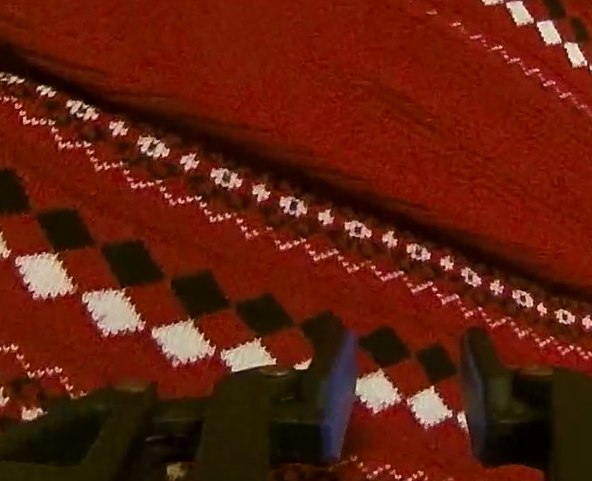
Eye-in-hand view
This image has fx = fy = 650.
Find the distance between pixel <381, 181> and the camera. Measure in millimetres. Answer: Approx. 249mm.
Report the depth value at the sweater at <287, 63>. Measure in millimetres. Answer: Approx. 249mm.
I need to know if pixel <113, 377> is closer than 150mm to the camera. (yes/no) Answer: No.
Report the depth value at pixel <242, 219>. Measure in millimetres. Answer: Approx. 226mm.
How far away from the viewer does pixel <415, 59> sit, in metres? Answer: Approx. 0.280m.
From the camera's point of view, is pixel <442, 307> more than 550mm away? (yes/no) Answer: No.
